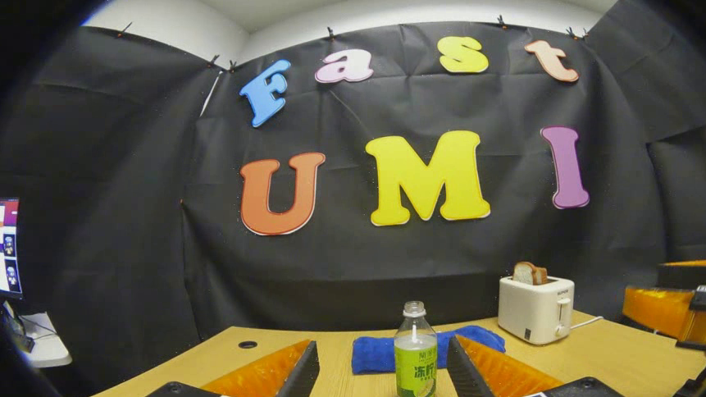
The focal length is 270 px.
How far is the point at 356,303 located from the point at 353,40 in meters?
1.102

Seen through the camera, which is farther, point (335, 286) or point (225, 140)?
point (225, 140)

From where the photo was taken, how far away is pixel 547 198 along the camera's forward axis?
0.618 metres

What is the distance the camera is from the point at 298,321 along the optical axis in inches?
26.60

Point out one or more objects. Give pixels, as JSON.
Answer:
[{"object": "water bottle", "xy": [416, 357]}]

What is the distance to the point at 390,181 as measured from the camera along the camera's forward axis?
0.712 m

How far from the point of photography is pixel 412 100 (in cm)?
76.2

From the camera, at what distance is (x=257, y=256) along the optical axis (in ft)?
2.398

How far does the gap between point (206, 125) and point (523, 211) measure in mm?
1167

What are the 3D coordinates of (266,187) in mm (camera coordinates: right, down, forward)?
(-272, -45, 791)

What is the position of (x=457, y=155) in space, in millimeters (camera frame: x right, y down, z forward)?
(288, -146, 691)

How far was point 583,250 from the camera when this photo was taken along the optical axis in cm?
53.1

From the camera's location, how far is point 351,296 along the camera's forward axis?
0.658 metres

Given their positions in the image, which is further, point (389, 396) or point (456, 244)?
point (456, 244)

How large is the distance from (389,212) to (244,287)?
509 millimetres

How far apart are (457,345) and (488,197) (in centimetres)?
63.1

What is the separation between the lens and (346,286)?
662mm

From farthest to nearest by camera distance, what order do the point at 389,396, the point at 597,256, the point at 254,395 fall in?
the point at 597,256 > the point at 389,396 > the point at 254,395
